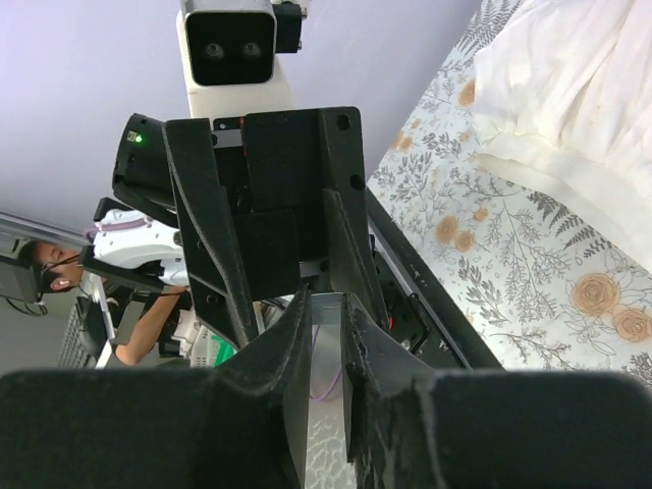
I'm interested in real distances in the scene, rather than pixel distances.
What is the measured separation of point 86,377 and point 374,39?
755 millimetres

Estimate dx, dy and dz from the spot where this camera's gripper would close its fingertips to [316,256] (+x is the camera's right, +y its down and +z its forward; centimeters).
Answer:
(-0.7, -1.5, 8.0)

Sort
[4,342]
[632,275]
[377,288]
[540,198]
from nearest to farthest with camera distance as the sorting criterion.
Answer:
[377,288] → [632,275] → [540,198] → [4,342]

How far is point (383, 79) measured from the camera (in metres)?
0.73

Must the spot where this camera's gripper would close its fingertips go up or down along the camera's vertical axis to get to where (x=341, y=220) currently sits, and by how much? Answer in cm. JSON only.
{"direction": "up", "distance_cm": 3.2}

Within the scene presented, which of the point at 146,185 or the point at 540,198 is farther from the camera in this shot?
the point at 540,198

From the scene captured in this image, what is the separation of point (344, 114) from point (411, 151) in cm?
50.4

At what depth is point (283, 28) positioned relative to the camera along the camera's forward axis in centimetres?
19.3

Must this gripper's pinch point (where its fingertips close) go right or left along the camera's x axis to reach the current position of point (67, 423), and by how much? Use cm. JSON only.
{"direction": "left", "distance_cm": 2.0}

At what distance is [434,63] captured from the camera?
0.73 meters

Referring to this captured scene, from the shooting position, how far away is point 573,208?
0.38 m

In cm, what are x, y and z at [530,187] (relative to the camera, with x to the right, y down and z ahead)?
(22.7, -6.9, 44.8)

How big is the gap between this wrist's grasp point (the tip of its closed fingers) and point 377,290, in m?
0.03

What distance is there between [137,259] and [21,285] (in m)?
0.44

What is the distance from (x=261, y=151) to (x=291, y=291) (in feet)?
0.26

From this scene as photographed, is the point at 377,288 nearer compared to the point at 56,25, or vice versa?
the point at 377,288

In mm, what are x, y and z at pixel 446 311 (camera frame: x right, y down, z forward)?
(148, 79, 505)

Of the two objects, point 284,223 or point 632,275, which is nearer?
point 284,223

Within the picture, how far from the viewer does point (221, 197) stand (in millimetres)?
179

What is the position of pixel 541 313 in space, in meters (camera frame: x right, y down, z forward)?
(0.211, 0.064, 0.394)

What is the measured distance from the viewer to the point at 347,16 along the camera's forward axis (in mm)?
655

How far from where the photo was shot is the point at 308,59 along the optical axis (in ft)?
2.22

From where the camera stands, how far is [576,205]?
37.2cm

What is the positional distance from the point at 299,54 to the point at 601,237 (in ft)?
1.75

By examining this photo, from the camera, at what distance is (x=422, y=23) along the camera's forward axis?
0.69 m

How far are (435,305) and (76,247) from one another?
2.176ft

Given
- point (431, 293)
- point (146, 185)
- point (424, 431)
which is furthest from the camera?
point (431, 293)
